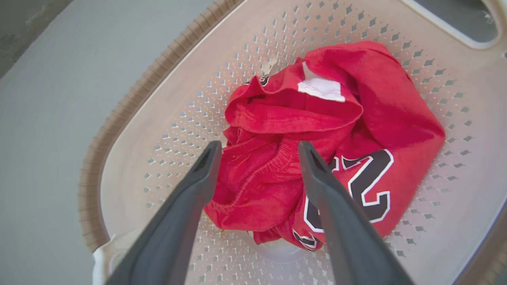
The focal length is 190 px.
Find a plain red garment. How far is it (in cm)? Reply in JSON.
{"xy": [269, 173], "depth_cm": 20.2}
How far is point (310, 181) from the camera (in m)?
0.087
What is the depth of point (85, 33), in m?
0.309
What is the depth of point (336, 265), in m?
0.064
